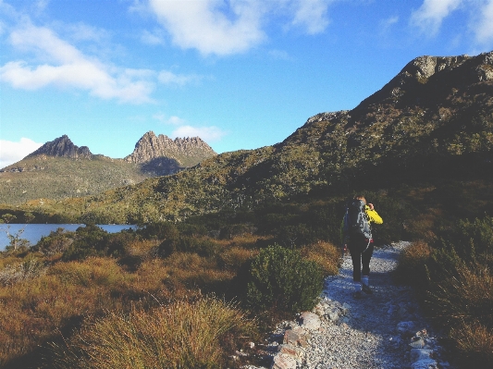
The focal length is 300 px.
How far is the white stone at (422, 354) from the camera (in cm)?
393.6
